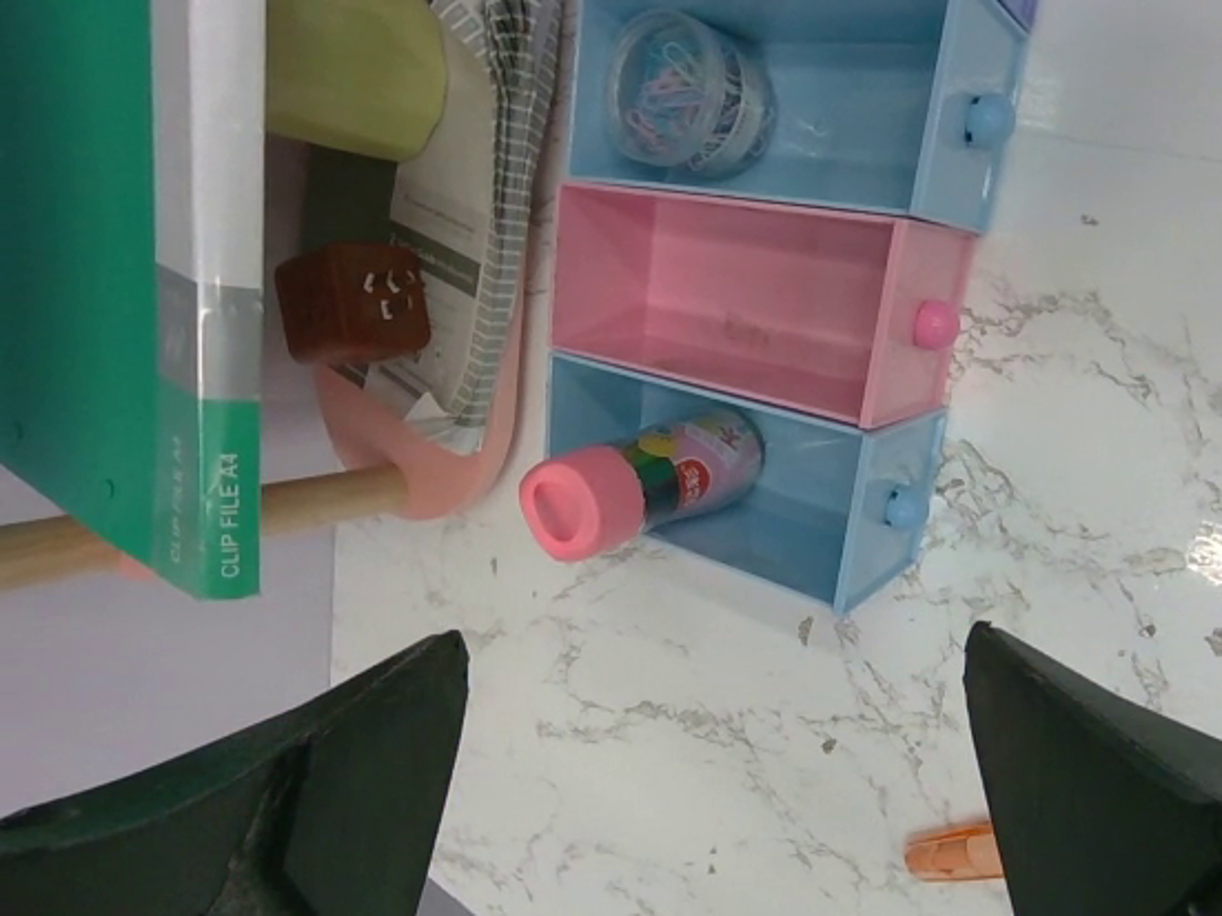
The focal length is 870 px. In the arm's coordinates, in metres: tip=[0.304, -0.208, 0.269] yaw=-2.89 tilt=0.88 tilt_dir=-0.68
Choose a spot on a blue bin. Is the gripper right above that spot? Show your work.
Blue bin: at (894, 89)
Spot straight below the gripper: (1089, 471)
Offset right in the image ≈ -0.085 m
Offset up in the image ≈ 0.154 m
Image right, in the arm's axes = (cos(yaw), sin(yaw)) = (cos(-2.89), sin(-2.89)) = (-0.969, -0.249)
Image up, in the arm's axes = (-sin(yaw), cos(yaw)) = (0.249, -0.969)
Move = offset right × image right + offset up × image up = -0.085 × (-0.969, -0.249) + 0.154 × (0.249, -0.969) = (0.121, -0.128) m
Goal = tip + move = (0.304, -0.208) + (0.121, -0.128) = (0.425, -0.336) m
Length of the move = √(0.121² + (-0.128)²) = 0.176 m
Lined up (within 0.02 m)? 0.176 ≥ 0.02, so no
